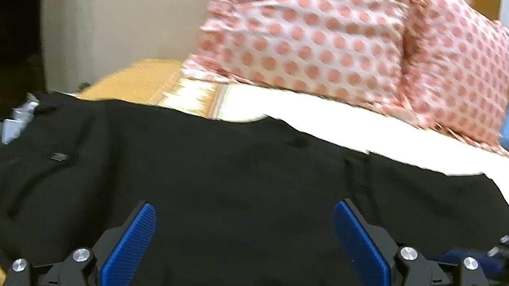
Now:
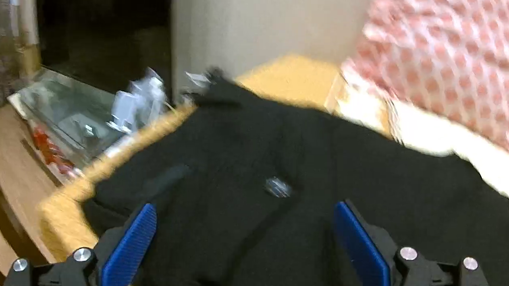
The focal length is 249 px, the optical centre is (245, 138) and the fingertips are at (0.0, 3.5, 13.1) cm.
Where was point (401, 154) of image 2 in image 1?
[195, 125]
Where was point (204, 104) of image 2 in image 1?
[36, 114]
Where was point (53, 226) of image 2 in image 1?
out of view
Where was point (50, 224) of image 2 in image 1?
out of view
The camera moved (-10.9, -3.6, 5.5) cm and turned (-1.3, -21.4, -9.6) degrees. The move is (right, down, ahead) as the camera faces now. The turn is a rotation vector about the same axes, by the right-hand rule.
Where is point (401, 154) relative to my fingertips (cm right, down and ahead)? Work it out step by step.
In image 1: (195, 125)
Lens distortion: too large to triangulate
Estimated depth: about 22.3 cm
Right of the camera: about 16.3 cm
Down from the camera: about 1.7 cm
From the fingertips = (right, down, depth) - fingertips = (16.3, 1.7, 22.3) - (0.0, 3.5, 13.1) = (16.3, -1.8, 9.2) cm
Is that point where the fingertips would close? no
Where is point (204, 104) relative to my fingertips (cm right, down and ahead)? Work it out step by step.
In image 1: (36, 114)
Lens distortion: too large to triangulate
Estimated depth: about 23.2 cm
Right of the camera: about -4.0 cm
Down from the camera: about -3.2 cm
From the fingertips = (right, down, depth) - fingertips = (-4.0, -3.2, 23.2) - (0.0, 3.5, 13.1) = (-4.0, -6.7, 10.1) cm
Is that point where the fingertips would close? no
